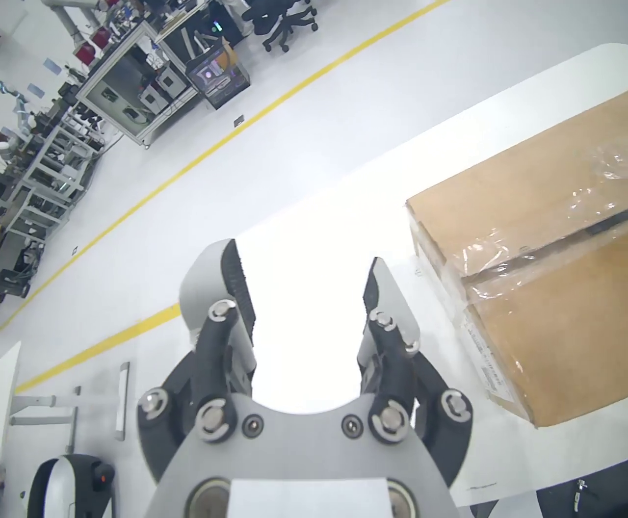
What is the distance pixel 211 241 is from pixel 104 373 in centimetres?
125.2

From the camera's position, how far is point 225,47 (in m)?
2.062

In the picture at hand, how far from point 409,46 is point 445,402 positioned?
2.224 m

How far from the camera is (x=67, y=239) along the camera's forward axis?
10.041ft

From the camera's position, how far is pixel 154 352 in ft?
4.802

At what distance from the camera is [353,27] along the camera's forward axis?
6.315 ft

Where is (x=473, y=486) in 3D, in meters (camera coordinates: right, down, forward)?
(0.217, 0.288, 0.269)

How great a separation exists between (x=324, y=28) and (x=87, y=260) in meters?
3.453

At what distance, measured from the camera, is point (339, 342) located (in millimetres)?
413

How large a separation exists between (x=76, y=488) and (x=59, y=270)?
2.863 meters

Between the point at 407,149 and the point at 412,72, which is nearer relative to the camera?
the point at 407,149

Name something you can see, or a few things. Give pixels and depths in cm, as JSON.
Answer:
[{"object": "box", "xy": [538, 274], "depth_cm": 18.4}]

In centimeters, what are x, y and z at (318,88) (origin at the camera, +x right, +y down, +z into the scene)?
(10.8, -135.0, 177.4)

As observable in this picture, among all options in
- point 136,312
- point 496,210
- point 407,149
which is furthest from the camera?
point 136,312

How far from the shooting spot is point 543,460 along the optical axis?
0.246 meters

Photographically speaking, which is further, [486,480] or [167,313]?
[167,313]

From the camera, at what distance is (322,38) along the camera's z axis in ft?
6.826

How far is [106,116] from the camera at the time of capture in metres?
2.512
